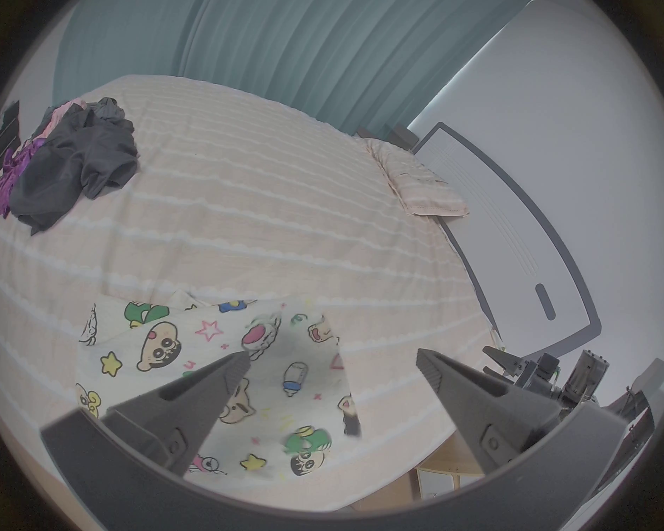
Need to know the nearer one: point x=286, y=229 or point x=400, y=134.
point x=286, y=229
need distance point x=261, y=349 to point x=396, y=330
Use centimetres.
26.7
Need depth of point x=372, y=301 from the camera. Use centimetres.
34.6
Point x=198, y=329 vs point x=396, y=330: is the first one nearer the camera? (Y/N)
Y
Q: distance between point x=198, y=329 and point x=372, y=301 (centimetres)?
28.8
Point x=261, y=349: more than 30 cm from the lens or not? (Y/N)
N
